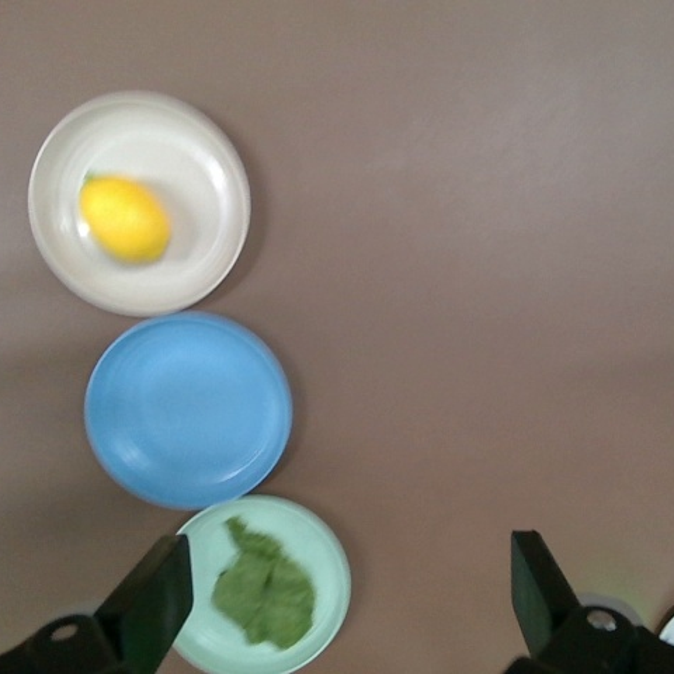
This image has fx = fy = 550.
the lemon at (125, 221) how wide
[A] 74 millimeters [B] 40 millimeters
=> [A]
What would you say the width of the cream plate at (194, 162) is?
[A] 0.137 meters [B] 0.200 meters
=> [B]
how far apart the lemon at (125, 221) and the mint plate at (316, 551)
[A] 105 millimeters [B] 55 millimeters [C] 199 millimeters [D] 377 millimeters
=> [D]
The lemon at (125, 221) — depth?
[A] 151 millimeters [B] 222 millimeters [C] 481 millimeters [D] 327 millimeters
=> [C]
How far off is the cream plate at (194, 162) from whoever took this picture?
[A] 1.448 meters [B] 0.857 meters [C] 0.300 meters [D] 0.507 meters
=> [D]
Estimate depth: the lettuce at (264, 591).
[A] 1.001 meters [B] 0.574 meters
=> [B]
